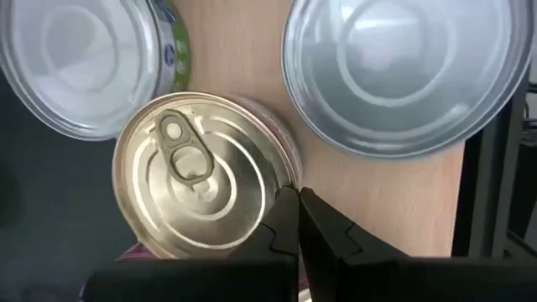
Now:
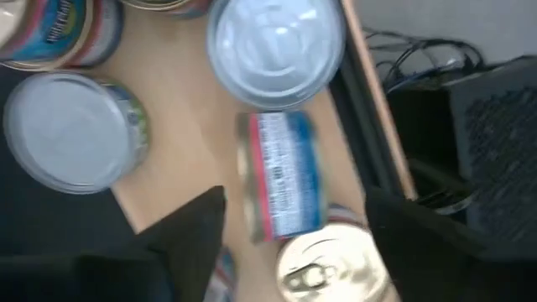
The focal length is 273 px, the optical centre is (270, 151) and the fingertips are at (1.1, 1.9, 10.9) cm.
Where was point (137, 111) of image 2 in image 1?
[179, 45]
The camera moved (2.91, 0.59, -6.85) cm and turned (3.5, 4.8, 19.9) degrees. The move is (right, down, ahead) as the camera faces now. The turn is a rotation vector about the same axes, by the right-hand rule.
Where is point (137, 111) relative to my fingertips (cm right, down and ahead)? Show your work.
Match in image 1: (179, 45)
Lens distortion: small, but the point shifts too little to triangulate reliably
Depth by eye: about 19.9 cm
Right of the camera = (x - centre x) * depth / focal length = (137 - 270) * 19.9 / 273 = -9.7 cm
Down from the camera = (y - centre y) * depth / focal length = (111 - 151) * 19.9 / 273 = -2.9 cm
From the fingertips = (right, down, depth) - fingertips = (-9.7, -2.9, 19.9) - (1.1, 1.9, 10.9) = (-10.8, -4.8, 9.0) cm
Would closing now pinch that exact spot? no
